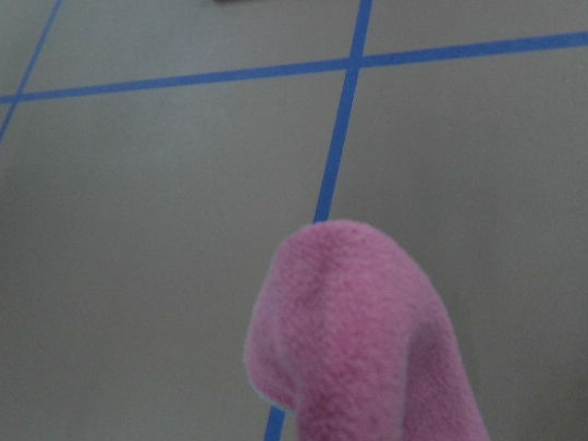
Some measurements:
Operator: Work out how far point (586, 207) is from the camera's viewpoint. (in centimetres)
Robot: The distance from the camera to point (586, 207) is 25.1cm.
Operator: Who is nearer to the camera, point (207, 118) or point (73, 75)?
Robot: Comparing point (207, 118) and point (73, 75), the smaller distance from the camera belongs to point (207, 118).
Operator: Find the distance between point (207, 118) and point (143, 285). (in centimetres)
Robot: Measured in 3D, the distance from point (207, 118) to point (143, 285) is 13.9cm.
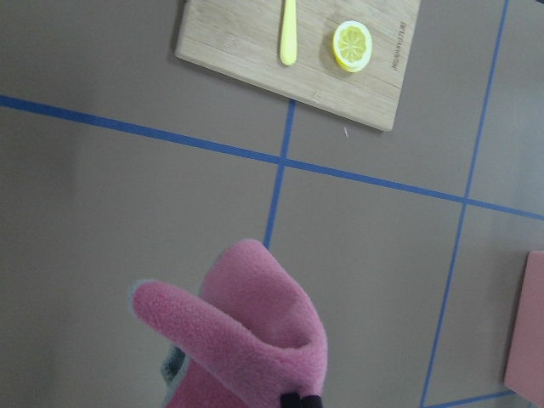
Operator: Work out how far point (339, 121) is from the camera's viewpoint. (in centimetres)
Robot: The distance from the camera to point (339, 121) is 55.6cm.
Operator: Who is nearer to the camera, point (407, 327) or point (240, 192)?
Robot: Comparing point (407, 327) and point (240, 192), the smaller distance from the camera belongs to point (240, 192).
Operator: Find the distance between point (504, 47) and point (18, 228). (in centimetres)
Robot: Measured in 3D, the distance from point (504, 47) to point (18, 228) is 80.8cm.
